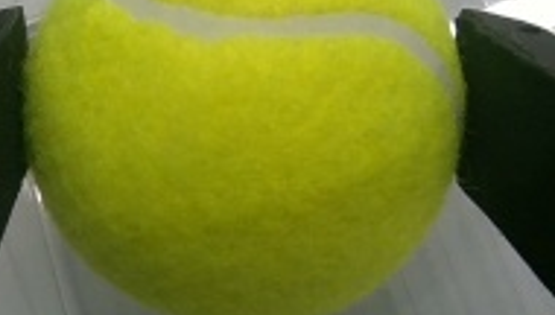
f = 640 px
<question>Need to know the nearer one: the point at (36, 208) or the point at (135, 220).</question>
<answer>The point at (135, 220).</answer>
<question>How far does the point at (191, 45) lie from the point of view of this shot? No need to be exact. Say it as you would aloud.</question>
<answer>Six centimetres.</answer>
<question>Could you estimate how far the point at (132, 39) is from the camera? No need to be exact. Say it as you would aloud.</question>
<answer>Seven centimetres.</answer>
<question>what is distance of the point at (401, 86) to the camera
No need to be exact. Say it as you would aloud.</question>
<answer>Seven centimetres.</answer>
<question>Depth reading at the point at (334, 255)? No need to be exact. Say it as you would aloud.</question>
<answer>Eight centimetres.</answer>
